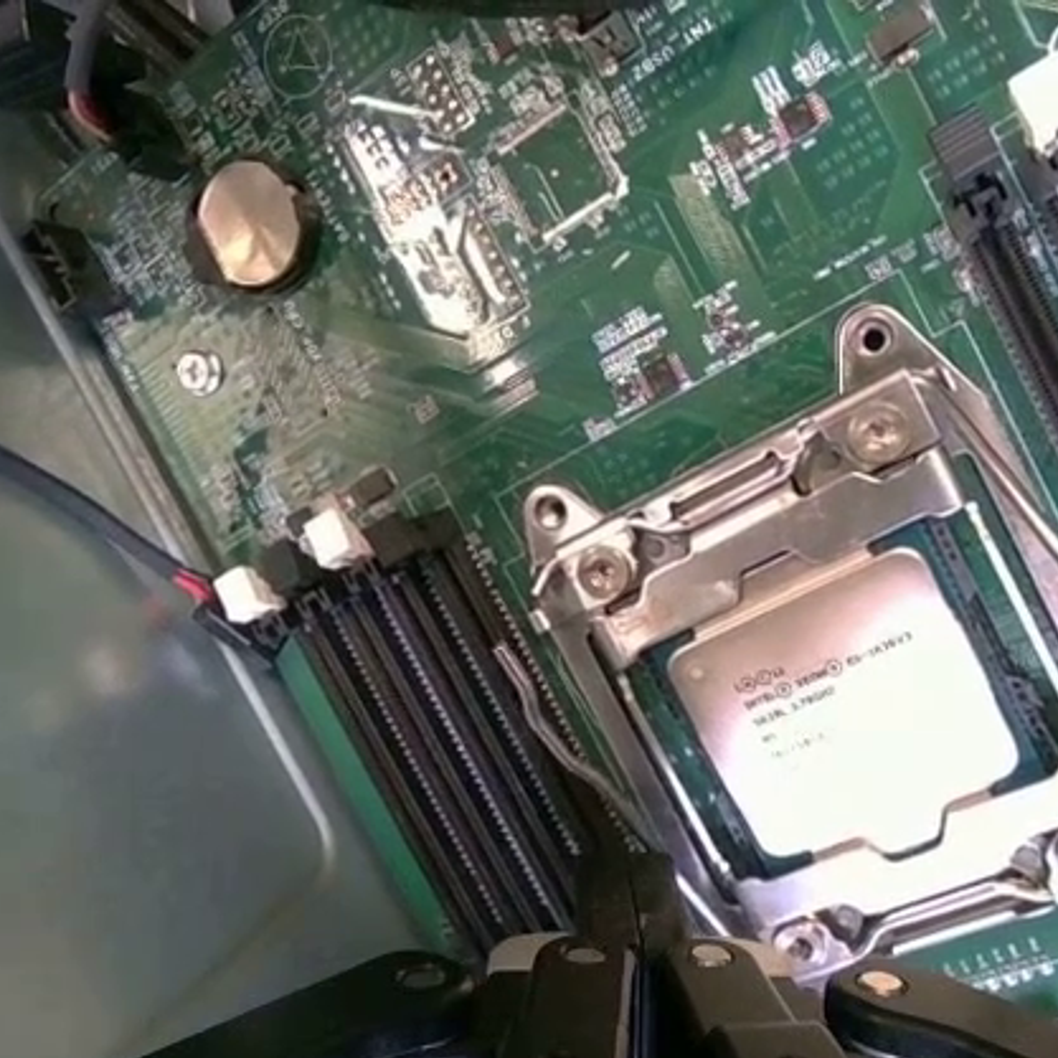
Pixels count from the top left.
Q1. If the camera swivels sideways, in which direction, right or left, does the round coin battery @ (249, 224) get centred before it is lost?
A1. Left.

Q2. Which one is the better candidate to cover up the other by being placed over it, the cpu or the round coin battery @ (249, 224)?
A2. The cpu.

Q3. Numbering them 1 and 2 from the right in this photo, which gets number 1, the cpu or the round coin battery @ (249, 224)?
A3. The cpu.

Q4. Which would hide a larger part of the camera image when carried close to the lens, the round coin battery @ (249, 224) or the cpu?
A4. The cpu.

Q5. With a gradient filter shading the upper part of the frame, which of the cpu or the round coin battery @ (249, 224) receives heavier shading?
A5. The round coin battery.

